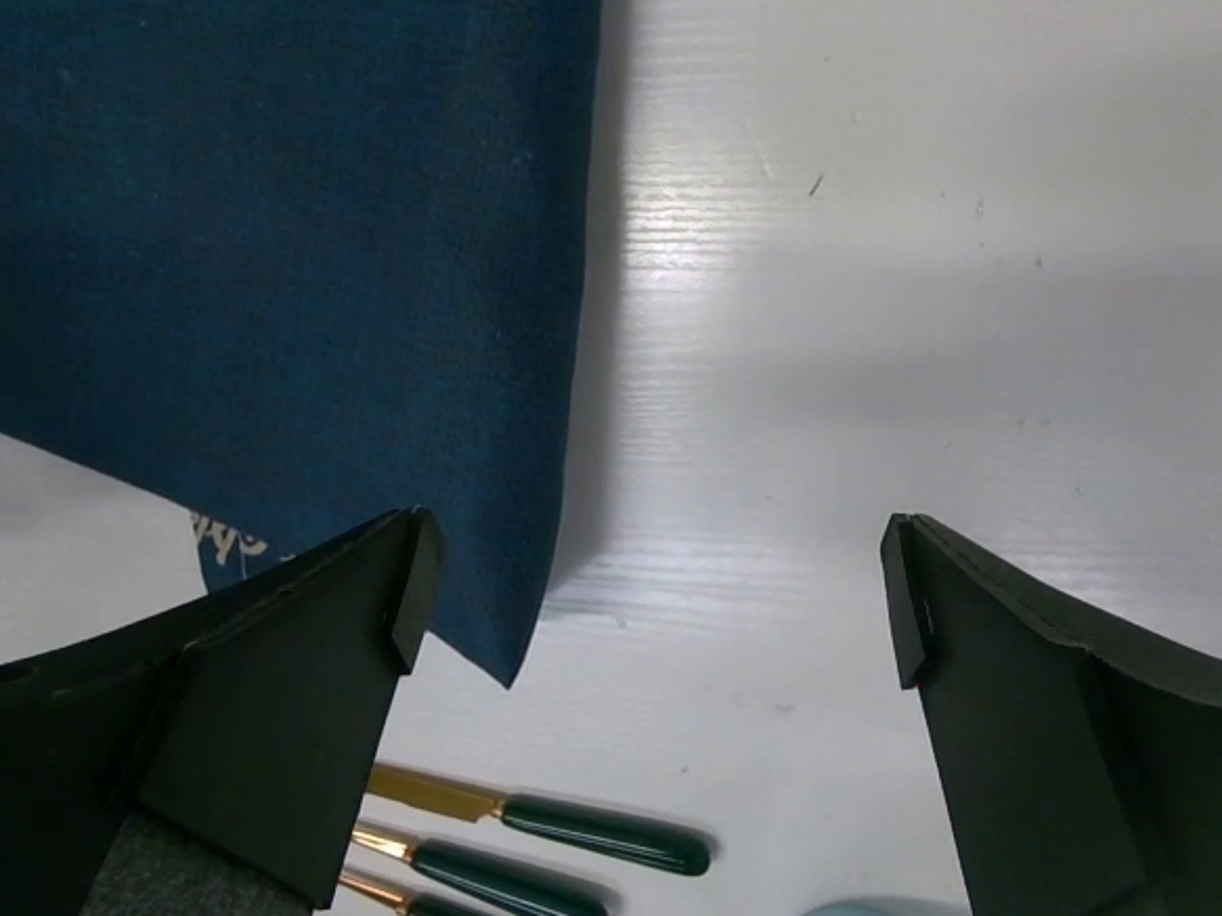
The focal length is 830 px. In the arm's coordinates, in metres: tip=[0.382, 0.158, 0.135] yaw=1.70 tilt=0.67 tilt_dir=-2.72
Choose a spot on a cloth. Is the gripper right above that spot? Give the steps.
Cloth: at (296, 147)
Spot straight below the gripper: (755, 403)
Gap right in the picture ~ -0.150 m
Gap up in the picture ~ 0.078 m
Picture right, in the arm's axes = (cos(yaw), sin(yaw)) = (cos(1.70), sin(1.70)) = (-0.129, 0.992)
Picture up, in the arm's axes = (-sin(yaw), cos(yaw)) = (-0.992, -0.129)
Move = gap right * picture right + gap up * picture up = -0.150 * (-0.129, 0.992) + 0.078 * (-0.992, -0.129) = (-0.058, -0.159) m
Goal = tip + move = (0.382, 0.158) + (-0.058, -0.159) = (0.324, -0.001) m
Distance to move = sqrt((-0.058)**2 + (-0.159)**2) = 0.169 m
Lined up (within 0.02 m)? 0.169 >= 0.02, so no
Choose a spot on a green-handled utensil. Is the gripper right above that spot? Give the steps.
Green-handled utensil: at (644, 841)
Spot straight below the gripper: (755, 403)
Gap right in the picture ~ -0.037 m
Gap up in the picture ~ -0.170 m
Picture right, in the arm's axes = (cos(yaw), sin(yaw)) = (cos(1.70), sin(1.70)) = (-0.129, 0.992)
Picture up, in the arm's axes = (-sin(yaw), cos(yaw)) = (-0.992, -0.129)
Move = gap right * picture right + gap up * picture up = -0.037 * (-0.129, 0.992) + (-0.170) * (-0.992, -0.129) = (0.173, -0.015) m
Goal = tip + move = (0.382, 0.158) + (0.173, -0.015) = (0.555, 0.143) m
Distance to move = sqrt(0.173**2 + (-0.015)**2) = 0.174 m
Lined up (within 0.02 m)? 0.174 >= 0.02, so no
